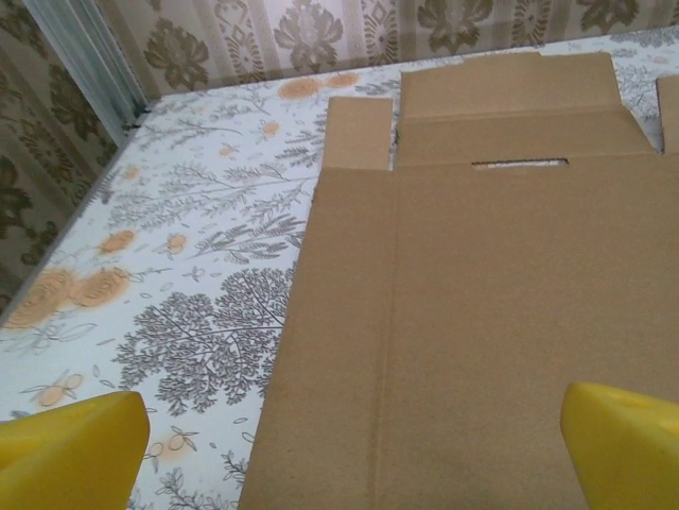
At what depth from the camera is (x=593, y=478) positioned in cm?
8.3

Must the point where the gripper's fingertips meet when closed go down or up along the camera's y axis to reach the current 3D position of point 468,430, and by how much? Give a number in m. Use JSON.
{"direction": "down", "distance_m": 0.034}

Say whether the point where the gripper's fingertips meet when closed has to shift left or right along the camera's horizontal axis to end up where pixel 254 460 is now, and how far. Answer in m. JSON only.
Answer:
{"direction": "left", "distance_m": 0.038}

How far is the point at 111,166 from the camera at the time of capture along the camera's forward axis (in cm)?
35.6

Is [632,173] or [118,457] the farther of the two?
[632,173]

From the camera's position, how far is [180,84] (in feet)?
1.472

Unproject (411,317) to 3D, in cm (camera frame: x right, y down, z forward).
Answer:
(3.3, 3.0, 20.0)

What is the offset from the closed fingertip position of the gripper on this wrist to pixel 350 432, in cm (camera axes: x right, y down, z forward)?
(0.1, 3.8, 7.4)

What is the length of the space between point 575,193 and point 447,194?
0.238 feet

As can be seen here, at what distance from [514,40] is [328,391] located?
1.267 ft

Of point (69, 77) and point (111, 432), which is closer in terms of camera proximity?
point (111, 432)

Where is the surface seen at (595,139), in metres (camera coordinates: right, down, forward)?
(0.164, -0.075, 0.266)

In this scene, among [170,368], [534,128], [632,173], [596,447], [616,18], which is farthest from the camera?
[616,18]

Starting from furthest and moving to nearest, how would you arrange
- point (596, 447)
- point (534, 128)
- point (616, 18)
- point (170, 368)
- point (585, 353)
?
point (616, 18), point (534, 128), point (170, 368), point (585, 353), point (596, 447)

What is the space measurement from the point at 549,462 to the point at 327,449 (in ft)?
0.273

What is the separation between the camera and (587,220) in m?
0.223

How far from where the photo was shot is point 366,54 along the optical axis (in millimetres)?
418

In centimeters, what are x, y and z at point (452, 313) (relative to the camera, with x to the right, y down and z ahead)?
(5.2, 2.8, 19.7)

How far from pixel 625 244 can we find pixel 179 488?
0.771ft

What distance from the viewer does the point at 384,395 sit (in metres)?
0.176

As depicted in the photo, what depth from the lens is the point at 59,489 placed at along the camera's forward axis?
69 millimetres

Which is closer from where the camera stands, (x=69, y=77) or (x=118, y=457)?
(x=118, y=457)

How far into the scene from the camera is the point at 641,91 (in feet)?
0.965

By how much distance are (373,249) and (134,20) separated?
14.26 inches

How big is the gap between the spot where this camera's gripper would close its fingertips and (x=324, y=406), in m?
0.090

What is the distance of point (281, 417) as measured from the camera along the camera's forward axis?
0.581 ft

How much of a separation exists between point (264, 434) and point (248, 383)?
2.6 centimetres
